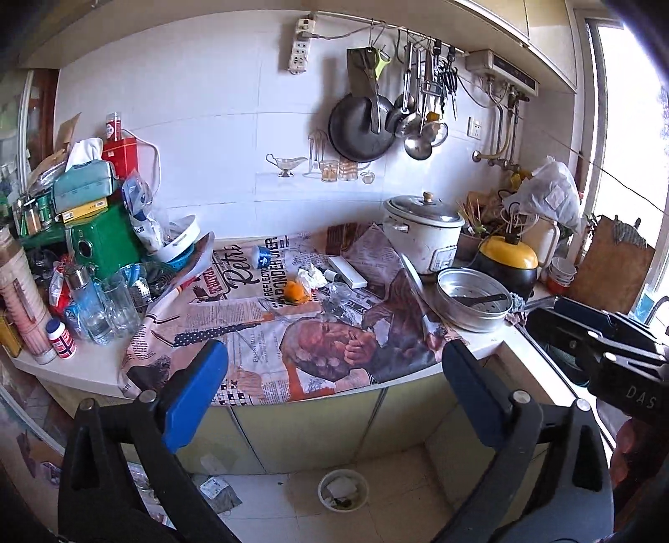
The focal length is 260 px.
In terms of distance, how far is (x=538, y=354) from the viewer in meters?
0.478

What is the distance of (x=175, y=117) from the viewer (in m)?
0.569

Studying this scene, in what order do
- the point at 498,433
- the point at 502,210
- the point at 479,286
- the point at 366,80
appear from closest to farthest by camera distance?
the point at 498,433
the point at 366,80
the point at 479,286
the point at 502,210

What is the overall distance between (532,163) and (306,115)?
100.7cm

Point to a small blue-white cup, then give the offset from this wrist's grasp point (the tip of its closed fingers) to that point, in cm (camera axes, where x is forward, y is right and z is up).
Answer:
(262, 256), offset (58.5, -20.7, 7.3)

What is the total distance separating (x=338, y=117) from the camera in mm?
648

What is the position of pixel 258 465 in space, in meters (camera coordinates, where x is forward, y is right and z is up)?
(0.660, -0.261, -0.666)

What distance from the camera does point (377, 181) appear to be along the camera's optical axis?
0.849 m

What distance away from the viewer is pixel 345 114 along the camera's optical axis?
25.21 inches

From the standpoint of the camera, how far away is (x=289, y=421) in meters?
0.502

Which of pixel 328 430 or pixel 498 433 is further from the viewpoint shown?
pixel 328 430

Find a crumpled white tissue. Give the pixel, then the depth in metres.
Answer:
(310,276), 0.664 metres

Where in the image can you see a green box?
(105,240)

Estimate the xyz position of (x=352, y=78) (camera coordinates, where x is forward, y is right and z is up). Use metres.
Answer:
(0.593, 0.050, 0.552)

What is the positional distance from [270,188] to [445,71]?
0.713 m

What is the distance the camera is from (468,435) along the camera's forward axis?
2.095 ft

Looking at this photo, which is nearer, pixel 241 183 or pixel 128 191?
pixel 128 191

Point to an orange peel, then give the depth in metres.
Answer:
[295,291], 0.598 metres

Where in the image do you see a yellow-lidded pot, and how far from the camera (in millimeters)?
[508,261], 647 millimeters

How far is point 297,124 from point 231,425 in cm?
83.1

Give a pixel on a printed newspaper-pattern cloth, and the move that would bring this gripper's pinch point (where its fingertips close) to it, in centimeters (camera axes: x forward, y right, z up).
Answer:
(259, 334), offset (38.2, -15.8, -10.2)

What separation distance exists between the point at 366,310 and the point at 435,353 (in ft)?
0.656

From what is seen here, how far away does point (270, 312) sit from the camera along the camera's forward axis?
0.578 metres
